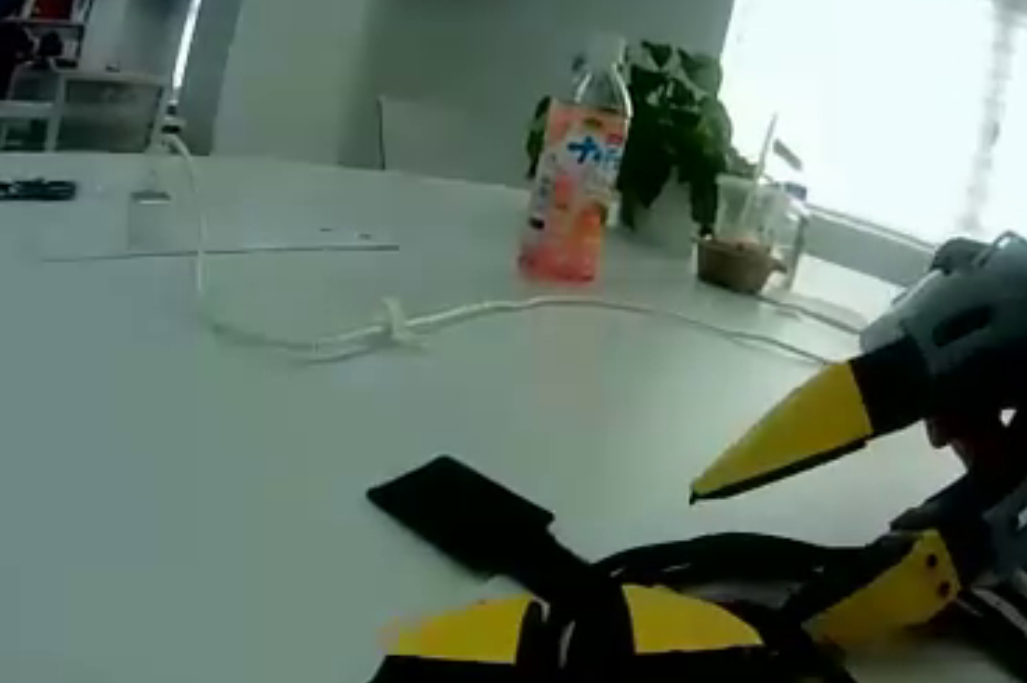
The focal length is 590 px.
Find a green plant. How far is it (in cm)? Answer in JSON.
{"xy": [682, 132], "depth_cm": 78.6}
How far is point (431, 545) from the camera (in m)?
0.142
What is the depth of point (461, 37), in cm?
312.6
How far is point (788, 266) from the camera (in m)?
0.693
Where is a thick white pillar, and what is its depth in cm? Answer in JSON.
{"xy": [272, 76], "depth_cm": 220.7}
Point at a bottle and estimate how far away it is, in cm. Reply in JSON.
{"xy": [590, 124], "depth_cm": 42.3}
